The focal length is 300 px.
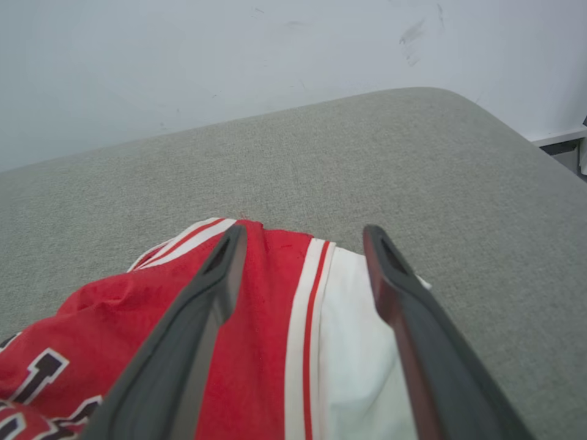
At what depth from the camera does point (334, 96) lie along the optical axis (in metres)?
0.563

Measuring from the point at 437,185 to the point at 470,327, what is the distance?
12.7 cm

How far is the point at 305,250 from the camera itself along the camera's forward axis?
0.692ft

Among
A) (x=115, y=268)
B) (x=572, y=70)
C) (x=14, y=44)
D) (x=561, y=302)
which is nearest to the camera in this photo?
(x=561, y=302)

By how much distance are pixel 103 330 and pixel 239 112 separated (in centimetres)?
48.2

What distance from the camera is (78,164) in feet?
1.218

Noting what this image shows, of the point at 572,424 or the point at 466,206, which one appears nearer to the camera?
the point at 572,424

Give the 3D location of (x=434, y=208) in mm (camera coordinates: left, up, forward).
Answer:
(-113, 10, 236)

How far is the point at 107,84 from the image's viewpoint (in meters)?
0.490

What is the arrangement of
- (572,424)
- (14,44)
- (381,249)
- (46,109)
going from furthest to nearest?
(46,109)
(14,44)
(572,424)
(381,249)

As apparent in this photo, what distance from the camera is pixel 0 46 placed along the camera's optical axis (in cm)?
42.8

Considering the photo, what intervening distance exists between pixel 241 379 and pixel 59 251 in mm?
202

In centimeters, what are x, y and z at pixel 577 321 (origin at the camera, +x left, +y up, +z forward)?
(-16.7, -6.0, 16.4)

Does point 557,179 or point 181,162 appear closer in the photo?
point 557,179

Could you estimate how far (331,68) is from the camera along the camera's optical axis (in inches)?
20.75

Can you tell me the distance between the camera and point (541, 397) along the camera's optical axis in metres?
0.142

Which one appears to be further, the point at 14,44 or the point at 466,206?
the point at 14,44

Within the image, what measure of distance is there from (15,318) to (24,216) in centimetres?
13.5

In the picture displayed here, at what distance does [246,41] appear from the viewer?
480 millimetres

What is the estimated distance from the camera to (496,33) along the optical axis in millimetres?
525

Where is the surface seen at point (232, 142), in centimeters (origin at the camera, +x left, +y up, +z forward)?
(7.2, 9.1, 35.0)

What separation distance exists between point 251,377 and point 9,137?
644mm

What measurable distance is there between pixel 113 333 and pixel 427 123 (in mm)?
345
